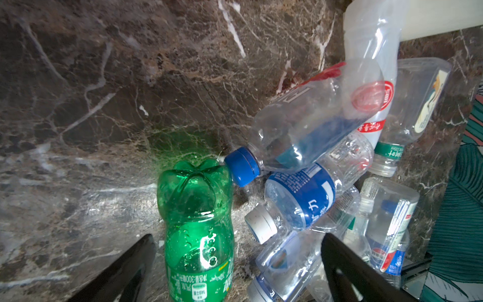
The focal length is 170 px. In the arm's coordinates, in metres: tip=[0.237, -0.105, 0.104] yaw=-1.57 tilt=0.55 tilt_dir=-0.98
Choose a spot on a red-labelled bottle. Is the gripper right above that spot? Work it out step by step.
Red-labelled bottle: at (371, 39)
Going straight down, the gripper lands at: (215, 209)
Offset right in the picture ~ 0.180 m
Offset up in the picture ~ 0.140 m
Picture right, in the arm's axes = (cos(yaw), sin(yaw)) = (cos(-1.57), sin(-1.57)) = (0.001, -1.000)
Picture up, in the arm's axes = (-sin(yaw), cos(yaw)) = (1.000, 0.001)
Move = offset right * picture right + offset up * picture up = 0.180 * (0.001, -1.000) + 0.140 * (1.000, 0.001) = (0.140, -0.180) m
New position = tip + move = (0.237, -0.105) + (0.140, -0.180) = (0.377, -0.285) m
Distance to move = sqrt(0.140**2 + (-0.180)**2) = 0.228 m
Lined up (within 0.02 m)? 0.228 >= 0.02, so no
